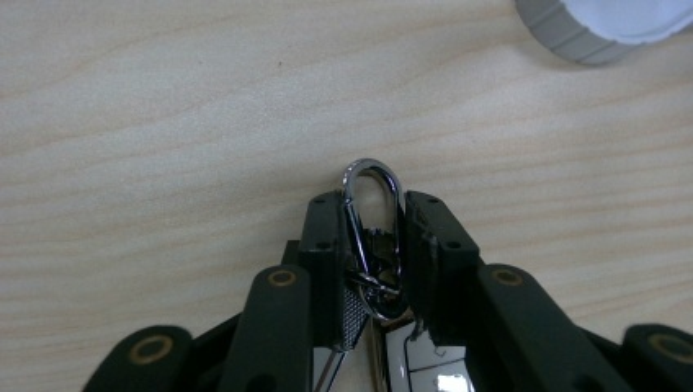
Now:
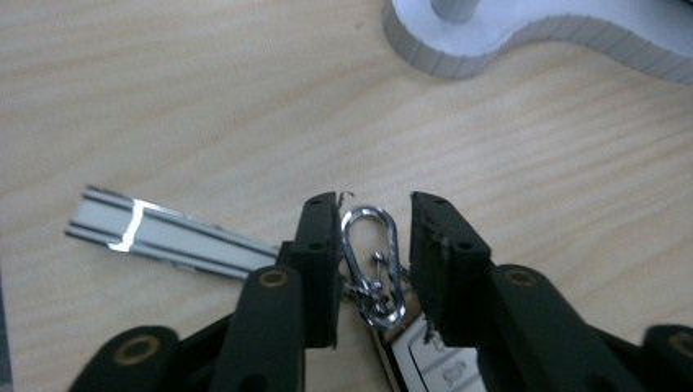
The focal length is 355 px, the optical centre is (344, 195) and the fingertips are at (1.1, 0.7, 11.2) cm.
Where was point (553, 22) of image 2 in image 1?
out of view
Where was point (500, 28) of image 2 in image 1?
[677, 9]
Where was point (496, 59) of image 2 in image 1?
[646, 51]
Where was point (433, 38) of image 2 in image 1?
[579, 8]
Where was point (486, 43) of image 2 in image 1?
[650, 27]
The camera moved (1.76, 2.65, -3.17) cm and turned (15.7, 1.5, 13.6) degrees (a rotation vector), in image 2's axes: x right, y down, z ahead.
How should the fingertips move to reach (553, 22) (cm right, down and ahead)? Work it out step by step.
In image 1: out of view, so can't triangulate
Estimated depth ~ 16.6 cm
Right of the camera ~ 9.9 cm
Down from the camera ~ -8.2 cm
From the fingertips = (right, down, depth) - fingertips = (9.9, -8.2, 16.6) - (1.1, 0.7, 11.2) = (8.8, -8.9, 5.4) cm
Between the fingers? no
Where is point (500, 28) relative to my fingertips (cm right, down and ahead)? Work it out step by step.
In image 1: (677, 9)
Lens distortion: small
Without the rotation = (677, 9) rotated by (-15.7, -1.5, -13.6) degrees = (588, 62)
Parallax in x = 588 - 500 = 88 px
Pixels from centre = 588 - 344 = 244 px
Depth = (focal length * move right - pixels from centre * move ahead) / parallax = (355 * 1.76 - 244 * (-3.17)) / 88 = (624.8 - (-773.48)) / 88 = 1398.28 / 88 = 15.9 cm
Right of the camera ~ 7.1 cm
Down from the camera ~ -7.6 cm
From the fingertips = (right, down, depth) - fingertips = (7.1, -7.6, 15.9) - (1.1, 0.7, 11.2) = (6.0, -8.3, 4.7) cm
Between the fingers? no
